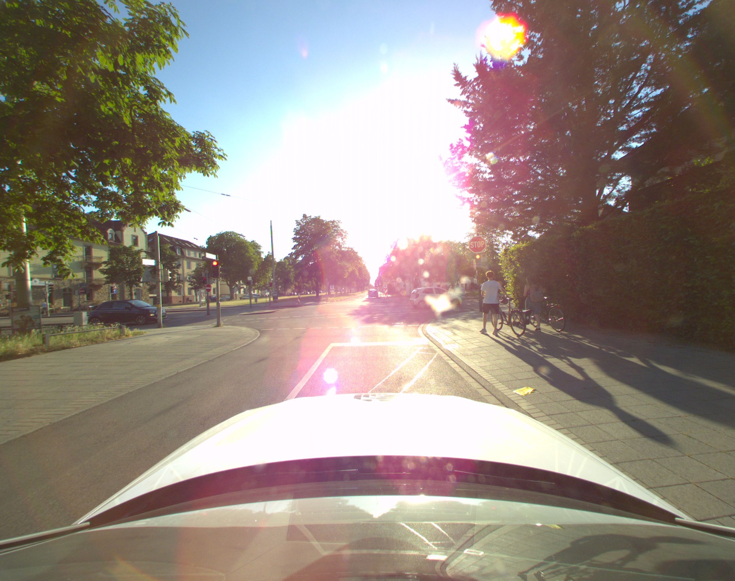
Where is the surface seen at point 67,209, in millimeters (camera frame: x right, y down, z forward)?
(-9520, -2447, 8591)

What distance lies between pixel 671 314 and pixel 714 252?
1421 mm

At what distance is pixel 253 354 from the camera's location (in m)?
6.72

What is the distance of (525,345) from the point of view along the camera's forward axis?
643 centimetres

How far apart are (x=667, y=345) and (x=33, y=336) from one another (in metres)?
17.8

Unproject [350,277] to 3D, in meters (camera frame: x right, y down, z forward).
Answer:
(-6.06, -3.15, 73.72)

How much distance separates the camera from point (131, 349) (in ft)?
24.1

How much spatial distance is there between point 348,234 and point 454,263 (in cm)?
2385

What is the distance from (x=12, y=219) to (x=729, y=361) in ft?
57.8

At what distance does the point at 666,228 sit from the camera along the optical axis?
5544mm

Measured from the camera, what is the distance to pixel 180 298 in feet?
218

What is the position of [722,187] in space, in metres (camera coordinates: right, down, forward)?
(5.74, -1.64, 4.51)

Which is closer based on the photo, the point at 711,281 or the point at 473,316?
the point at 711,281

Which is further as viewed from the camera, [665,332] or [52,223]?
[52,223]

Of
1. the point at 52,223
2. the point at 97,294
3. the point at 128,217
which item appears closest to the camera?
the point at 52,223

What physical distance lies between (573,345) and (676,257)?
8.19ft

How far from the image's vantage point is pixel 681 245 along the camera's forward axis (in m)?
5.26

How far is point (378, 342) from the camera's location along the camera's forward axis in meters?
8.01

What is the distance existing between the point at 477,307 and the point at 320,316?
393 inches

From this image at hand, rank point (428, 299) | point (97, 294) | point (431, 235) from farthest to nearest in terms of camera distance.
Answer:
point (97, 294)
point (431, 235)
point (428, 299)

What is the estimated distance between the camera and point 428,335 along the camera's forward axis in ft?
30.1

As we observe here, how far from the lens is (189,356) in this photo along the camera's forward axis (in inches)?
257

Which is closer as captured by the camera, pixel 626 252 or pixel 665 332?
pixel 665 332
